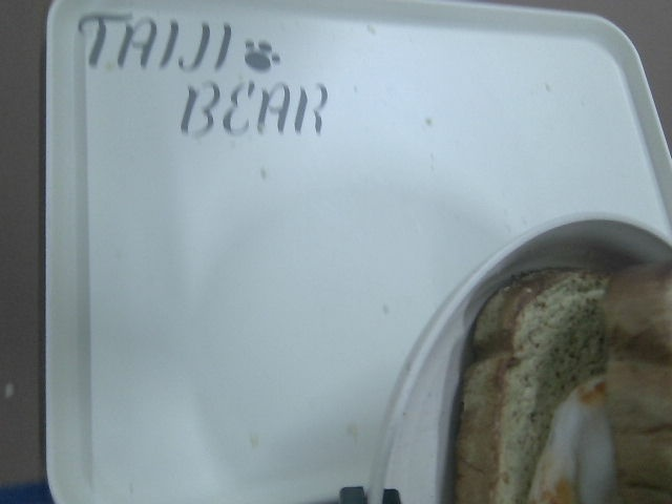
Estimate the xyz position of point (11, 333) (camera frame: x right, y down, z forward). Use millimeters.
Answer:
(-137, 33, 205)

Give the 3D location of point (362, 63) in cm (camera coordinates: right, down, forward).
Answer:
(1.5, -11.0, 28.2)

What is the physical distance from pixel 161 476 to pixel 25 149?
0.521ft

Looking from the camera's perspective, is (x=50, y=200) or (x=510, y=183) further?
(x=510, y=183)

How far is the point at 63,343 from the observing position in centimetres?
21.0

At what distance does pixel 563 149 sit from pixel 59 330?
0.296 metres

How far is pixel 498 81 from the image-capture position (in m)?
0.305

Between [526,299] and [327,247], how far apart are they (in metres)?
0.107

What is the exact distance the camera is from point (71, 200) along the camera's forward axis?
0.733 feet

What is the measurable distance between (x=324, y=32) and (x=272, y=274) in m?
0.146

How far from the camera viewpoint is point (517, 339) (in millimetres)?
169

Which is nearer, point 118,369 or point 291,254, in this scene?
point 118,369

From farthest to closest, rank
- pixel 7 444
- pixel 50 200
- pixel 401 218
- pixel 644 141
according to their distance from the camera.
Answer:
pixel 644 141
pixel 401 218
pixel 50 200
pixel 7 444

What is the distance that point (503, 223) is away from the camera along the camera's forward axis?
28.1 cm

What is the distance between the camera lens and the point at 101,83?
239 mm

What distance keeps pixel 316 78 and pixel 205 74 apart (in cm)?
6.0

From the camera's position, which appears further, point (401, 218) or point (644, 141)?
point (644, 141)

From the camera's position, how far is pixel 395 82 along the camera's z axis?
0.284 metres

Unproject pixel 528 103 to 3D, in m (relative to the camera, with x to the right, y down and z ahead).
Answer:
(0.121, -0.095, 0.307)

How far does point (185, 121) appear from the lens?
0.246 m

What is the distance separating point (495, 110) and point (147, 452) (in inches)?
10.36

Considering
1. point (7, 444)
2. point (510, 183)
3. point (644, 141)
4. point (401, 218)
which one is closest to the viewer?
point (7, 444)

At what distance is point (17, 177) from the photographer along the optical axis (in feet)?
0.719
